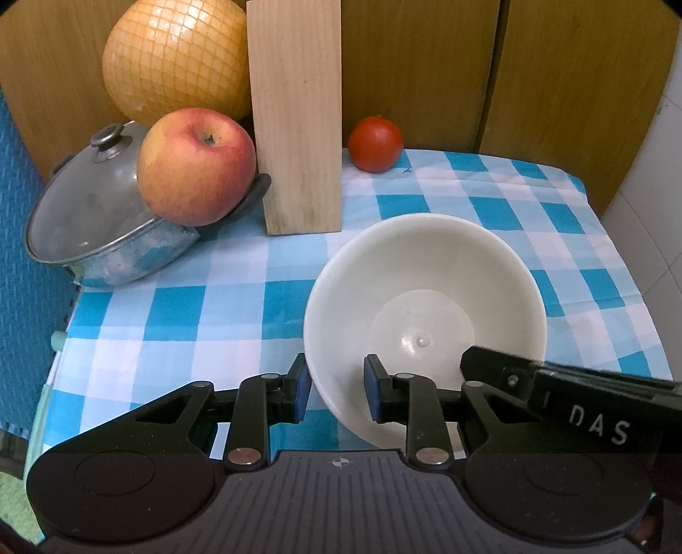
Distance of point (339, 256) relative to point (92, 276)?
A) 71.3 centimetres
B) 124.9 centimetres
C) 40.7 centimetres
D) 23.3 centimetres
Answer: D
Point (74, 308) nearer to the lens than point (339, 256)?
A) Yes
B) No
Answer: B
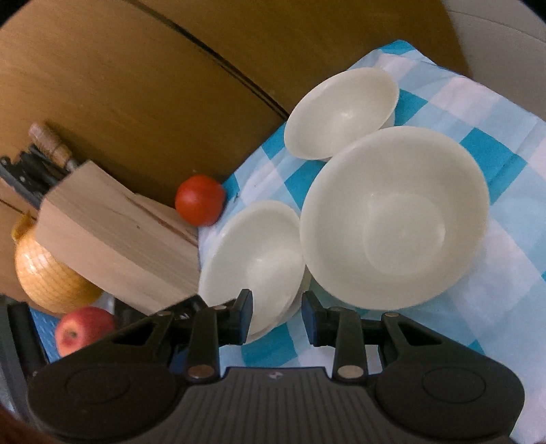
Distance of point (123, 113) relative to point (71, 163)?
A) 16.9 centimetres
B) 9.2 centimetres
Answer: B
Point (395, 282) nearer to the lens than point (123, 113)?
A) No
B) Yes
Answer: B
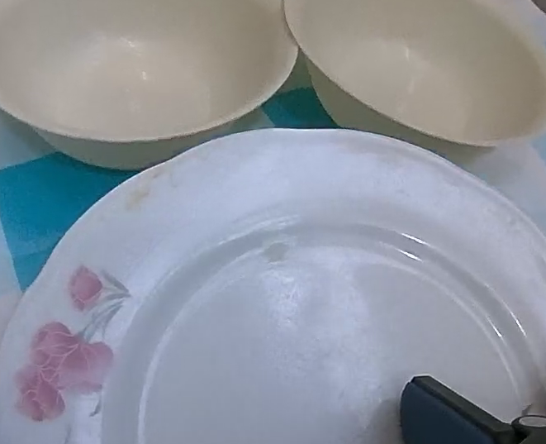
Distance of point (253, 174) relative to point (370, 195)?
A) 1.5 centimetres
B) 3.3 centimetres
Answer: B
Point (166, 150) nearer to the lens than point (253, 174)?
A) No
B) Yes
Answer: A
